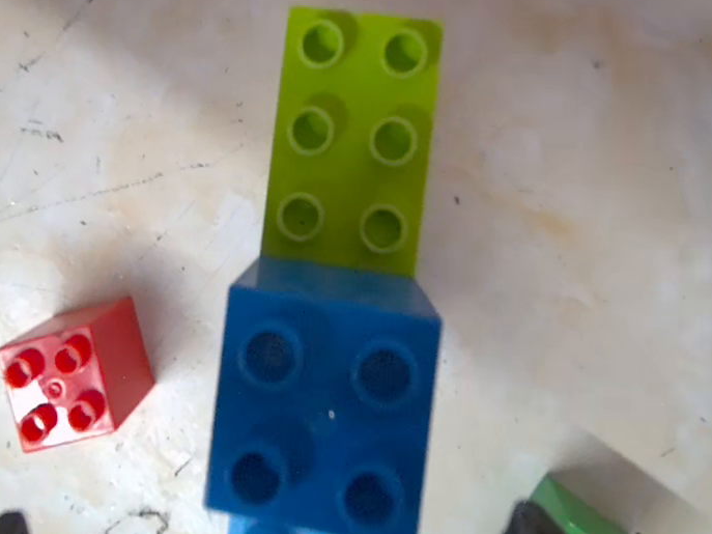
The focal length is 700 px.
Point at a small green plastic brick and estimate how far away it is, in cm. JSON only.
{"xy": [361, 64], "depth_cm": 13.9}
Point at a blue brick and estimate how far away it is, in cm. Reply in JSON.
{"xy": [333, 337], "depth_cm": 10.3}
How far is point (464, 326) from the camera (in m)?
0.230
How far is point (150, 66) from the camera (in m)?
0.244
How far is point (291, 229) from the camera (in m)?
0.140
